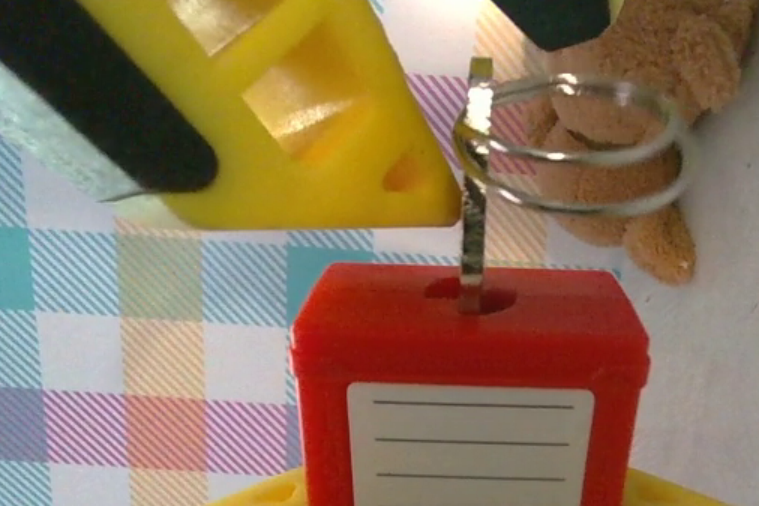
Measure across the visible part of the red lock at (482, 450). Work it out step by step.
Actual size: about 3.6 cm
Edge pixels: (305, 445), (627, 455)
Size in pixels = sqrt((627 - 305)^2 + (455 - 445)^2) = 322 px
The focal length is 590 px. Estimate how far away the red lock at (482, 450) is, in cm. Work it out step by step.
Distance from the camera = focal length * actual size / size in pixels = 590 * 3.6 / 322 = 6.6 cm
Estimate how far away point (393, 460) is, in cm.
6.5
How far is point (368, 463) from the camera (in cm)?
6.5
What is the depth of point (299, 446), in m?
0.649
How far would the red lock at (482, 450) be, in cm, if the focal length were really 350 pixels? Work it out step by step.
Distance from the camera = focal length * actual size / size in pixels = 350 * 3.6 / 322 = 3.9 cm
